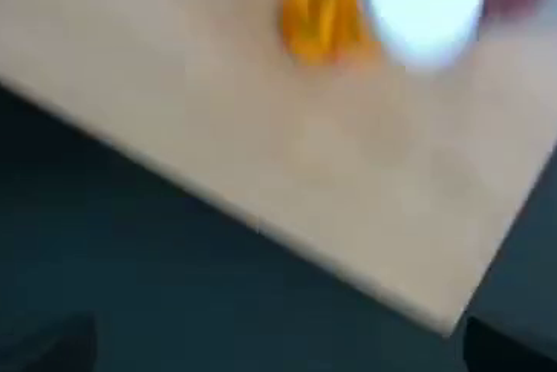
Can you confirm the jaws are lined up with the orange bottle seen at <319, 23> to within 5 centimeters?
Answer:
No.
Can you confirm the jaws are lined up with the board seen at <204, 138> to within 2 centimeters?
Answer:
No.
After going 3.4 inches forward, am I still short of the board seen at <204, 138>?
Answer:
Yes.
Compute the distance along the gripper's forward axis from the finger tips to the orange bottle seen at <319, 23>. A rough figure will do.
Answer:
Around 0.13 meters forward.
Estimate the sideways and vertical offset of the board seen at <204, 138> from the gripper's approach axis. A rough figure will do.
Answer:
The gripper should go 0.03 meters left and 0.03 meters up.
